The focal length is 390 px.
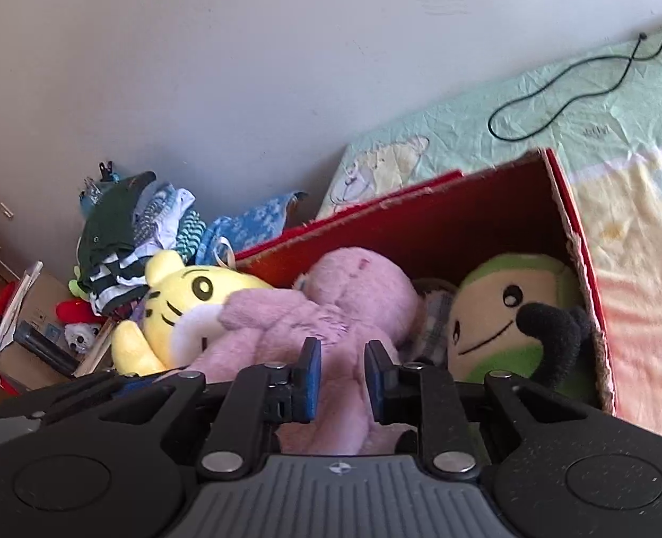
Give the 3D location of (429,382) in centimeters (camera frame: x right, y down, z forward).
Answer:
(2.3, 2.6, 8.7)

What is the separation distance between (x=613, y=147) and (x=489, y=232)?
21.7 centimetres

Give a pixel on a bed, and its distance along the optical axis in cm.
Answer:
(659, 235), 22.4 cm

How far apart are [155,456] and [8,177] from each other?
5.140 ft

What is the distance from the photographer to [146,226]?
0.666 metres

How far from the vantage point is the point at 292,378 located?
0.325ft

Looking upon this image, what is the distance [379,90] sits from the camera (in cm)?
57.8

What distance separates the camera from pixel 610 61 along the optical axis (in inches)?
14.63

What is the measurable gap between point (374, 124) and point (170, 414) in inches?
24.75

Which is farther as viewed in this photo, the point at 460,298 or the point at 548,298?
the point at 460,298

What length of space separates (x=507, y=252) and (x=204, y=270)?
0.682 feet

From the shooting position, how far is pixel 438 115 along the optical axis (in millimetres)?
537

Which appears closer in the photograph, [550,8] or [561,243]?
[561,243]

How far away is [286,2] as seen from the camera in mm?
490

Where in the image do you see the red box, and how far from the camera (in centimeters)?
(499,204), 20.8 centimeters

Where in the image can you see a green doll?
(510,320)

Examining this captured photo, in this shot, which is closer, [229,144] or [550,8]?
[550,8]

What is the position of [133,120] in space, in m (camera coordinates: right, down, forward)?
(-0.430, -0.317, 0.738)

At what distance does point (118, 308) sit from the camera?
27.36 inches

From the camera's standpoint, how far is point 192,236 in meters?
0.759
